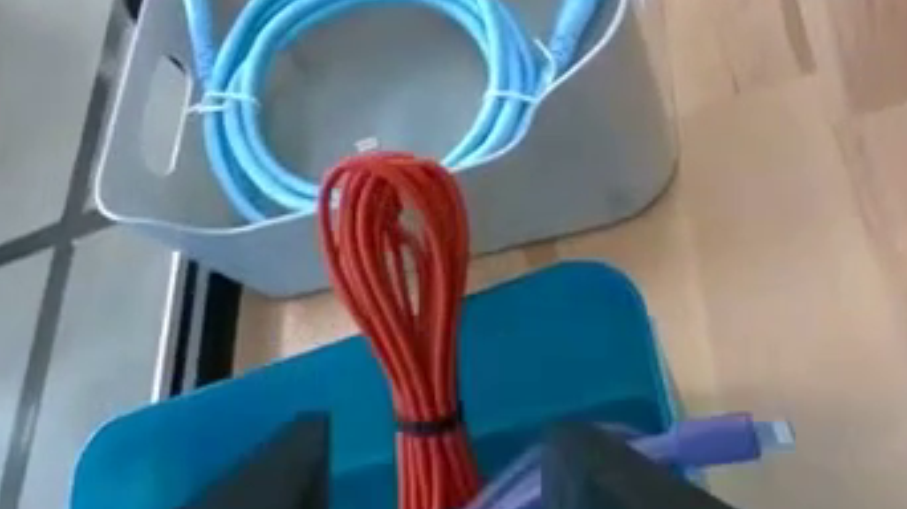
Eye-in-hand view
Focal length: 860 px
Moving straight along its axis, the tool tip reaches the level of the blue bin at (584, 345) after 108 millimetres.
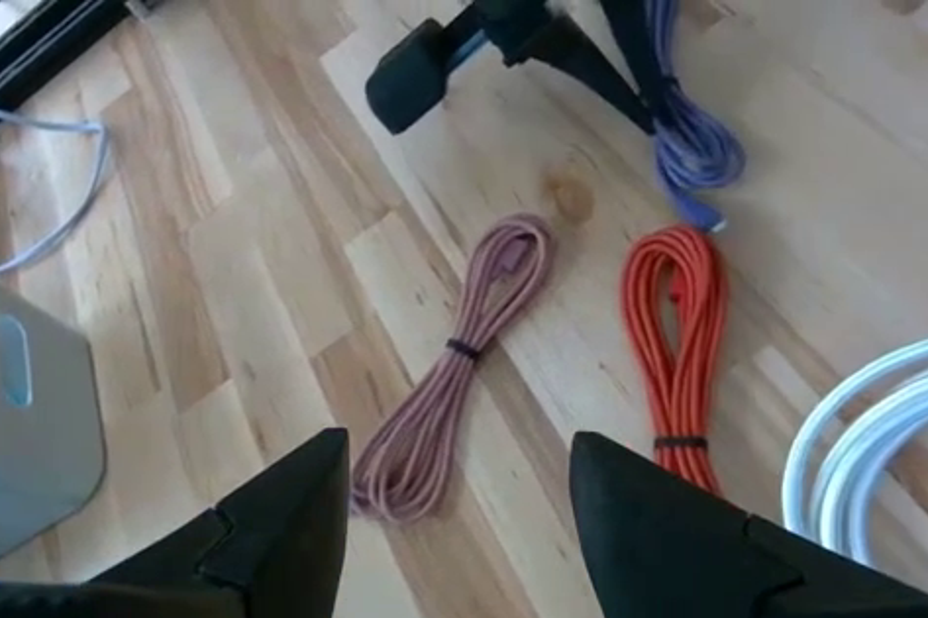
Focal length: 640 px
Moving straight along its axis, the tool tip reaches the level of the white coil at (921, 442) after 99 millimetres.
